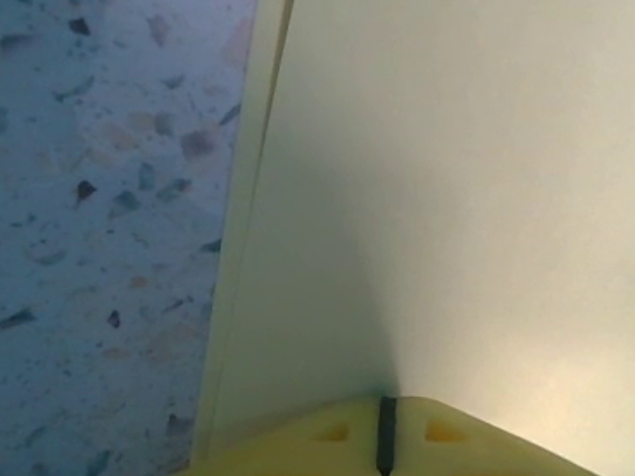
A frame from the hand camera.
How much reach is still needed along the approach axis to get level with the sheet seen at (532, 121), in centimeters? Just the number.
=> 2.0
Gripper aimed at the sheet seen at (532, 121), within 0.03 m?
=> No.
